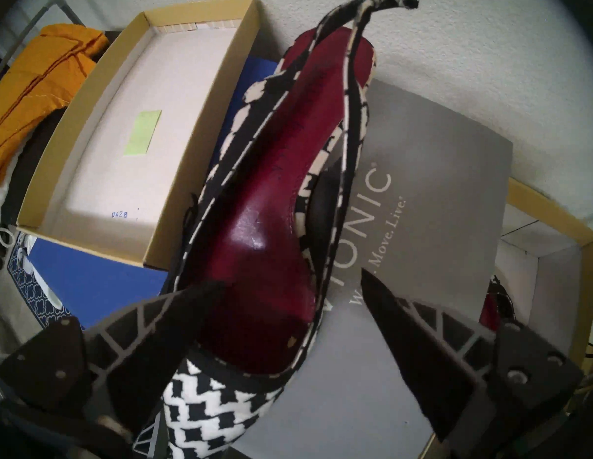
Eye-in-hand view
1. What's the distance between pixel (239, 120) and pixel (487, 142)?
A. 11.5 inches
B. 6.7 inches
B
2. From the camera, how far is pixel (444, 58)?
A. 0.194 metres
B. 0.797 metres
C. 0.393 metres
A
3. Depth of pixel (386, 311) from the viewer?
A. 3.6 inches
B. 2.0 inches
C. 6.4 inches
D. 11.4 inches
A
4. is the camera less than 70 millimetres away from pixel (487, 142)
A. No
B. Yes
A
